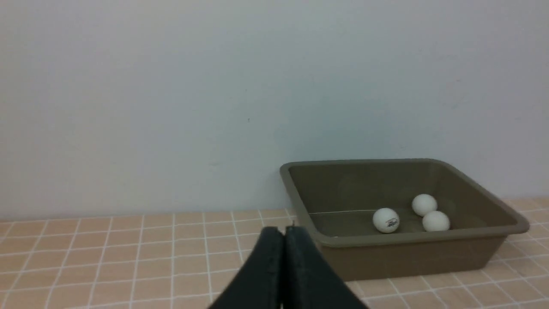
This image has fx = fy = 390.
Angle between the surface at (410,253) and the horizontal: 73°
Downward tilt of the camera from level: 23°
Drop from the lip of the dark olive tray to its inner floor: 0.088 meters
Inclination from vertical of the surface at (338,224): 89°
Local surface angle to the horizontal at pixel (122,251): 0°
